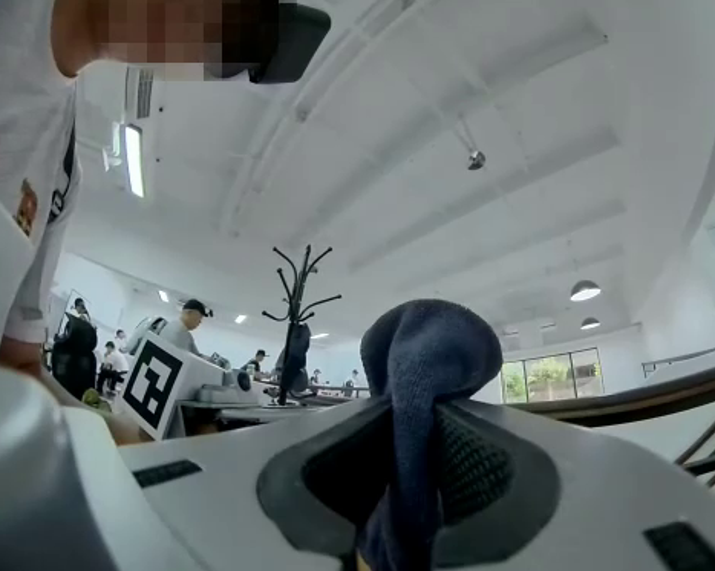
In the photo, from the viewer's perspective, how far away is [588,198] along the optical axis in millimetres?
2744

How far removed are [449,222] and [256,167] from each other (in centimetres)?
350.6

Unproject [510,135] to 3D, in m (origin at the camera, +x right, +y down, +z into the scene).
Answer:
(2.083, -2.197, 2.493)

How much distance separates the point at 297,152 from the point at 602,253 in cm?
667.3

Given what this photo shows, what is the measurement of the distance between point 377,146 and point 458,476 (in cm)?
370.0

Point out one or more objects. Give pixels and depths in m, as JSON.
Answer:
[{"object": "dark blue cloth", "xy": [426, 346], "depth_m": 0.100}, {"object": "coat stand", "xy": [294, 297], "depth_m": 1.318}]

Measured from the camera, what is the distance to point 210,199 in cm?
409.7

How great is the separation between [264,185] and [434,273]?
4224 millimetres

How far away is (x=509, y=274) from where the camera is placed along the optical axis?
4.939 meters

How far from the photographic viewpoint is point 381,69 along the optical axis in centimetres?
213.9

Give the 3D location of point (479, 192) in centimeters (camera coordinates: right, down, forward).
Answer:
(205.8, -164.5, 346.3)

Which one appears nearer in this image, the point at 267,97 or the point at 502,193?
the point at 267,97

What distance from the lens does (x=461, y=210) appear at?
12.623 feet

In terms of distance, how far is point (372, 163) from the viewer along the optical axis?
3352 mm

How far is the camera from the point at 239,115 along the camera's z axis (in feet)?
8.801

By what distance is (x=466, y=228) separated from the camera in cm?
418.5

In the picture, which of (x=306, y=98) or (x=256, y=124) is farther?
(x=256, y=124)

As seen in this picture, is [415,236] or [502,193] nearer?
[502,193]
